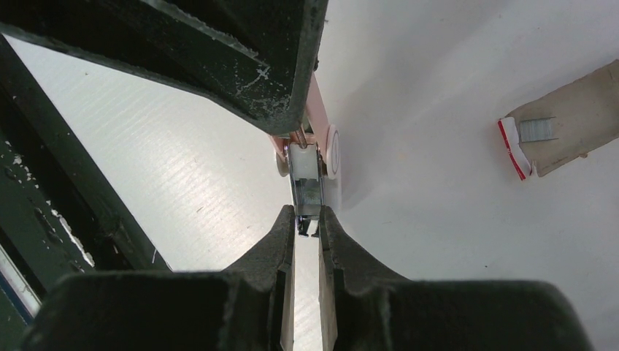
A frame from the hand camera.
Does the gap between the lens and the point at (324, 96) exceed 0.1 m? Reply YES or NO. YES
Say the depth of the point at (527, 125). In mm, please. 177 mm
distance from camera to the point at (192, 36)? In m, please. 0.069 m
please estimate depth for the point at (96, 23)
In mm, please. 61 mm
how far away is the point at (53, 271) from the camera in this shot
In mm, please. 210 mm
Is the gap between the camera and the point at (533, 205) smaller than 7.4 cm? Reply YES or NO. NO
